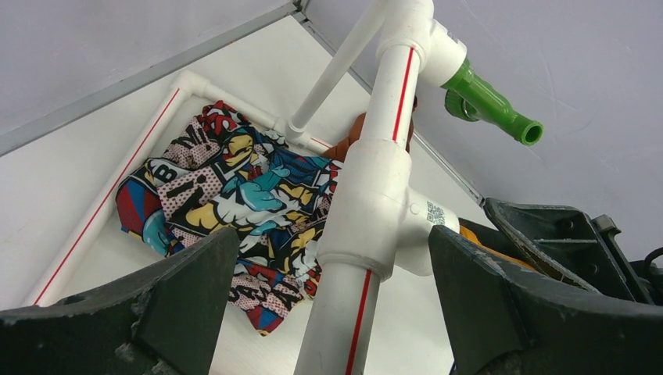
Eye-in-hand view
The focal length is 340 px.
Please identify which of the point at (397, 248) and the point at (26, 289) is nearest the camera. point at (397, 248)
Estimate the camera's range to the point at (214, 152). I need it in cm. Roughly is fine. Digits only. 49
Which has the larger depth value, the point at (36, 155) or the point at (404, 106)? point at (36, 155)
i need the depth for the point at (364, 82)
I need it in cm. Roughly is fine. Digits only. 79
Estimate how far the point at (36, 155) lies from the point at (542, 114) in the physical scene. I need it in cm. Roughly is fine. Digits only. 84
